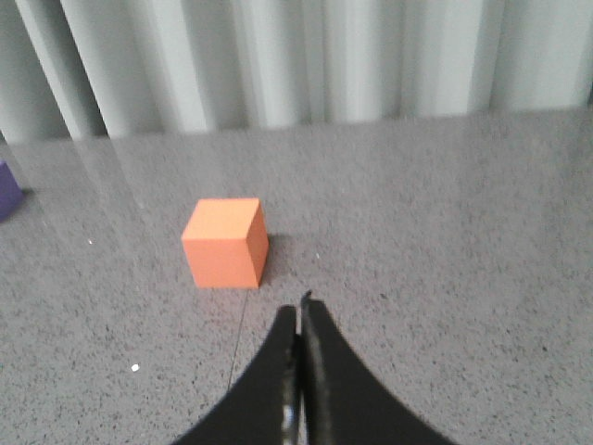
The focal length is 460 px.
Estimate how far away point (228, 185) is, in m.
0.582
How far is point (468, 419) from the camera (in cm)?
31.3
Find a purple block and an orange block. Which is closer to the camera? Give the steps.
Purple block: at (15, 197), depth ≈ 58.1 cm
Orange block: at (225, 236), depth ≈ 39.9 cm
Compare the depths: 39.9 < 58.1
Answer: orange block
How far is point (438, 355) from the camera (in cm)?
35.5
